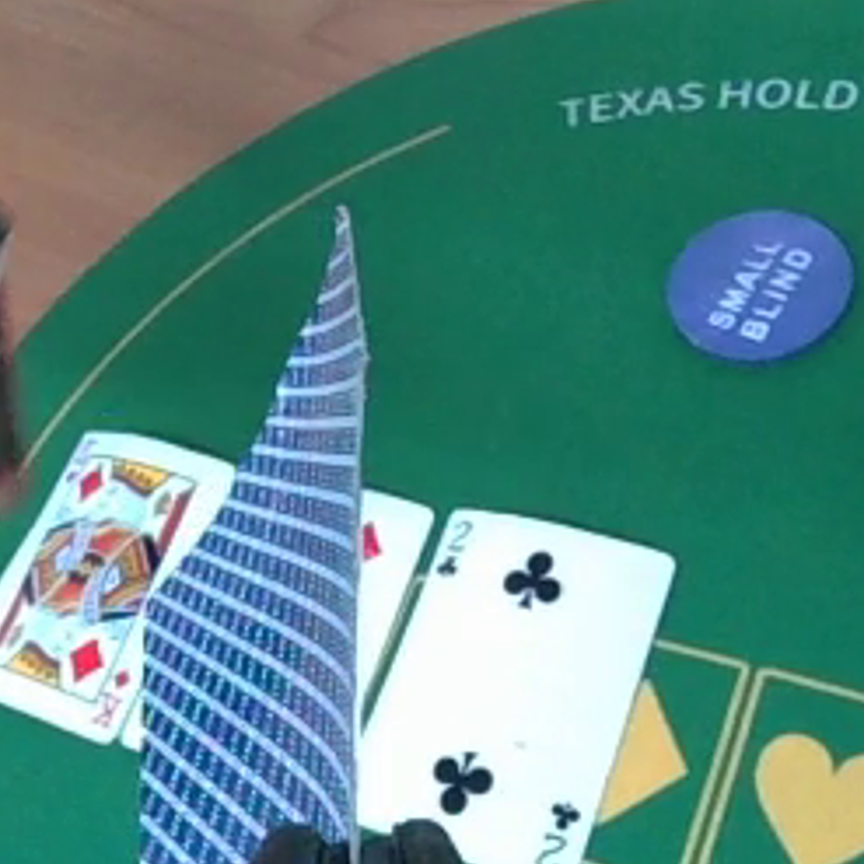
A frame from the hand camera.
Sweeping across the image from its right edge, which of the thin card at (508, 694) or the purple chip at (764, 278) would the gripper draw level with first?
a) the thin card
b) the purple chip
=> b) the purple chip
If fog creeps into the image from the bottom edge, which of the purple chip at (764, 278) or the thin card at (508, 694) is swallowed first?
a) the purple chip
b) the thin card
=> b) the thin card
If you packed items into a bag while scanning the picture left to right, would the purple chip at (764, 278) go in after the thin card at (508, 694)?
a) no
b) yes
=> b) yes
